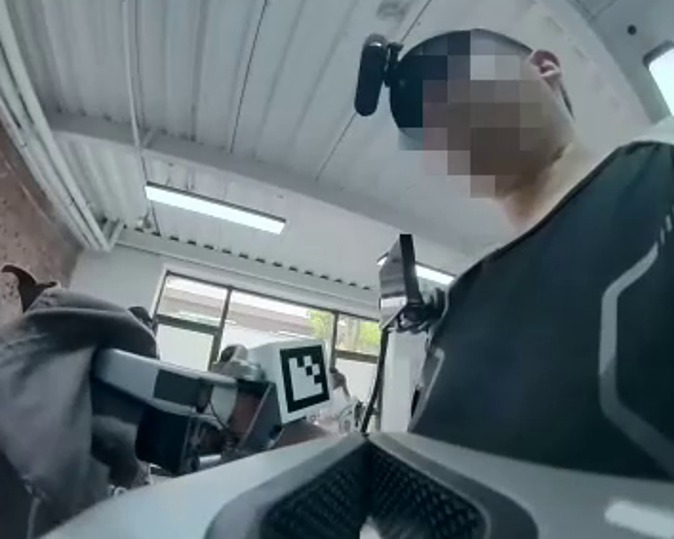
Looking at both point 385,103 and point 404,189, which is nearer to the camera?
point 385,103

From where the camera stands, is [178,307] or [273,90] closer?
[273,90]

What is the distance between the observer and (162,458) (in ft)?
0.582

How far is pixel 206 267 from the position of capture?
347.1 cm

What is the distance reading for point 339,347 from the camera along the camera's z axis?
12.776 feet

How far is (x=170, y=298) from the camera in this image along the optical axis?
325.8 cm

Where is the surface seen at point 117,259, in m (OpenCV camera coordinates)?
(-2.679, -0.147, 2.964)

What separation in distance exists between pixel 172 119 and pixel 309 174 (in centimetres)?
109.7

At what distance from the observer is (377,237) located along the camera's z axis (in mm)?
2960

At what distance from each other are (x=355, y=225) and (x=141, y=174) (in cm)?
204.0

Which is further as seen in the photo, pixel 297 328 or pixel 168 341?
pixel 297 328

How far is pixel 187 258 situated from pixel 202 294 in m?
0.512

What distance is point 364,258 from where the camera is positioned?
3353 mm

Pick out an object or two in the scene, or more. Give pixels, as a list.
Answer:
- grey jacket [46,389]

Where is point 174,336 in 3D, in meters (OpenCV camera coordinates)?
(-1.979, 0.805, 3.130)

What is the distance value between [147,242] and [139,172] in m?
1.213

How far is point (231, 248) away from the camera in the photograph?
3.395 m

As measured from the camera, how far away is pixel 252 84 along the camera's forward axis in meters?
1.538
